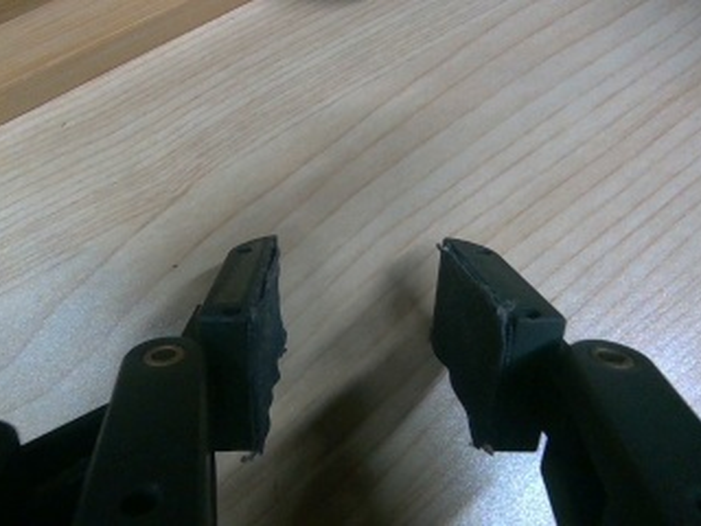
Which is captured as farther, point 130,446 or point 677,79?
point 677,79

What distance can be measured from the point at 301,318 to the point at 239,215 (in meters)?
0.031

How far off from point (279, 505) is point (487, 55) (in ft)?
0.428

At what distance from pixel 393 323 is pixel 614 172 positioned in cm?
7.3

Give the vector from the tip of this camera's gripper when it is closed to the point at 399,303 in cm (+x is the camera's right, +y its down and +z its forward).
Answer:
(1.0, 0.2, 0.0)

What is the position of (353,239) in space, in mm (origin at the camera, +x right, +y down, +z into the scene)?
(1, -6, 119)

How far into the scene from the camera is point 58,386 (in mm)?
102

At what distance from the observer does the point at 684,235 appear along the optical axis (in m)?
0.125

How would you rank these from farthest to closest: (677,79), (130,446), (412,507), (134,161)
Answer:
(677,79)
(134,161)
(412,507)
(130,446)

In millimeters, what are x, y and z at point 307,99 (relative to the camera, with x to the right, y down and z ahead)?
(-12, -45, 132)

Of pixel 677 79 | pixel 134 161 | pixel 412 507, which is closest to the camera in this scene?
pixel 412 507

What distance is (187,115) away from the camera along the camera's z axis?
5.01 inches

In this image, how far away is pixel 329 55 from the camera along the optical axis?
0.137m

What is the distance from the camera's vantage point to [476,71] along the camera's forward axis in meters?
0.139

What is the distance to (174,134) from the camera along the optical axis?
0.125 metres

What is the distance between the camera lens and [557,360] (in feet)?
0.238

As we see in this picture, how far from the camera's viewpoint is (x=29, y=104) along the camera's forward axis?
12.2 cm

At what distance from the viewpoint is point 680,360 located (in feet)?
0.375

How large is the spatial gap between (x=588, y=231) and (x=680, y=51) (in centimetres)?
6.9

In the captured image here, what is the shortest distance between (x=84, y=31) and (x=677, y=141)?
0.163 m

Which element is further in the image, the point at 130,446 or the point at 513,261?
the point at 513,261

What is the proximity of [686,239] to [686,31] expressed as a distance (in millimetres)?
69

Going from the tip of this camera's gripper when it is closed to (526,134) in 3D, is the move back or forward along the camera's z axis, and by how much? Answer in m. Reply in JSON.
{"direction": "forward", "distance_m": 0.018}

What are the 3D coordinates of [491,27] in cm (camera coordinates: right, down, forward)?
(4.2, -7.0, 14.5)

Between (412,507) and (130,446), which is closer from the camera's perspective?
(130,446)

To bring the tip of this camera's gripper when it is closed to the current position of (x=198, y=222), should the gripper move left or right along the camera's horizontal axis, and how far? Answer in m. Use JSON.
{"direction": "left", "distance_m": 0.039}

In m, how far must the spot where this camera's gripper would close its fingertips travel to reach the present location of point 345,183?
0.030
